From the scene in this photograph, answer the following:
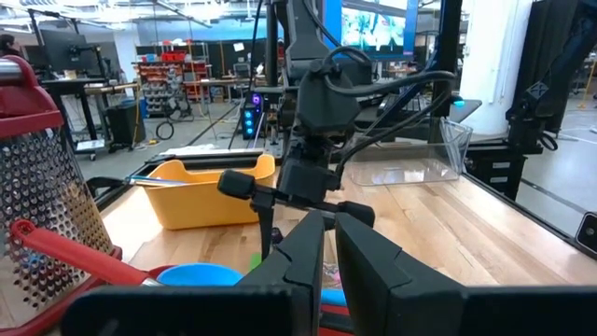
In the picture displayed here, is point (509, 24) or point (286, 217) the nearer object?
point (286, 217)

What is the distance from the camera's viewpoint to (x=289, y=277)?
61 millimetres

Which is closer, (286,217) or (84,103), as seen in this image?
(286,217)

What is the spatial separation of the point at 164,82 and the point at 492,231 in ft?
15.222

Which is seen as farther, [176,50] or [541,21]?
[176,50]

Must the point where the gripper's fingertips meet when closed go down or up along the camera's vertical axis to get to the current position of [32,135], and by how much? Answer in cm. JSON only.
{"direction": "up", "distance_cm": 5.4}

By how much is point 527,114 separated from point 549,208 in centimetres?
140.8

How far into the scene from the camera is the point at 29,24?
3462 millimetres

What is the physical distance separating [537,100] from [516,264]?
0.589 meters

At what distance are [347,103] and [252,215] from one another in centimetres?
28.2

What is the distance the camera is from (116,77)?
393.9cm

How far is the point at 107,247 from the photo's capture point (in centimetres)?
37.1

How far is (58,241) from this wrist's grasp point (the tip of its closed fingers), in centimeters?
27.2

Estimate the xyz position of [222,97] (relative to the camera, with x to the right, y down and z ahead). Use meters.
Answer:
(-1.186, -1.108, 4.547)

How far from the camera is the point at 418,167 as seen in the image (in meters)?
0.680

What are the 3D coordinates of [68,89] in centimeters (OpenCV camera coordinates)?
(-239.3, -84.3, 307.2)

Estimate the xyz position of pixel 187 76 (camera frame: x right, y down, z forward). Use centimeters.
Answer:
(-166.1, -139.3, 441.2)

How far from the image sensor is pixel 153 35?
430.5 cm

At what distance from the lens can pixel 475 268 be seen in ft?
1.334

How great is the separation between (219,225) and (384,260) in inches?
18.46

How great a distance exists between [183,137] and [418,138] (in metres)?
3.379

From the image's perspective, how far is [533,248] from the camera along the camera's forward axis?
44.5 cm

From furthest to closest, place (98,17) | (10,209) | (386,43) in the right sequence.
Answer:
(98,17) > (386,43) > (10,209)

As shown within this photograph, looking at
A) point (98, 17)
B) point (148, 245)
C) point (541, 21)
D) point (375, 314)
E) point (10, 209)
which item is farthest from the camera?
point (98, 17)

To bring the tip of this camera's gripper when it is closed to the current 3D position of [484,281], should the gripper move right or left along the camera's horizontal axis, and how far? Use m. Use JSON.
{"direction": "right", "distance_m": 0.225}

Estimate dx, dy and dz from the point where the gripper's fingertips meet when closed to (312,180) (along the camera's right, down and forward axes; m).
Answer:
(0.002, -0.009, 0.213)

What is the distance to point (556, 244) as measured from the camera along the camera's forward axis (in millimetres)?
455
